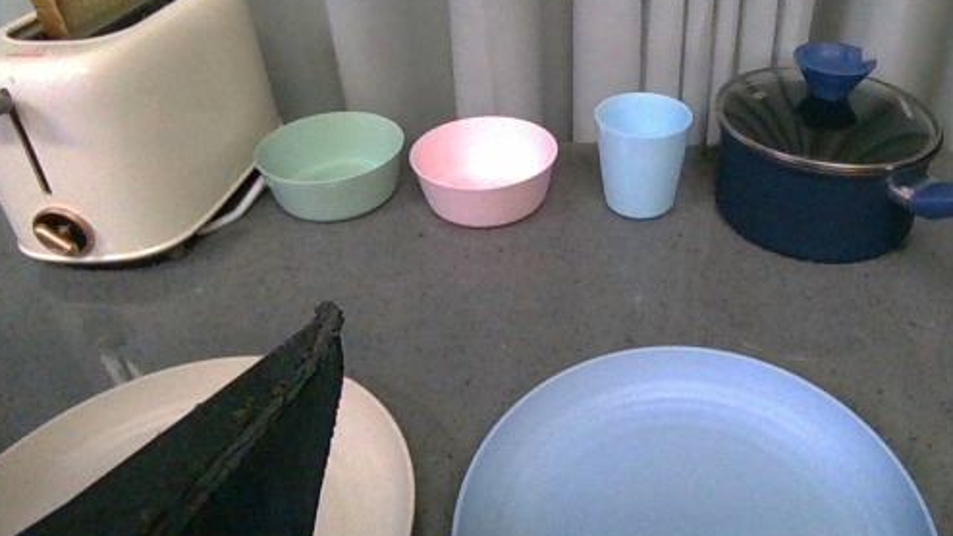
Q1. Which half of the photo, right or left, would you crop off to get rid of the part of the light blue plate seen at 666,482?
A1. Right.

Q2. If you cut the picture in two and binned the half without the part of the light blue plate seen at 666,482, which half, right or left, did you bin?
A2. Left.

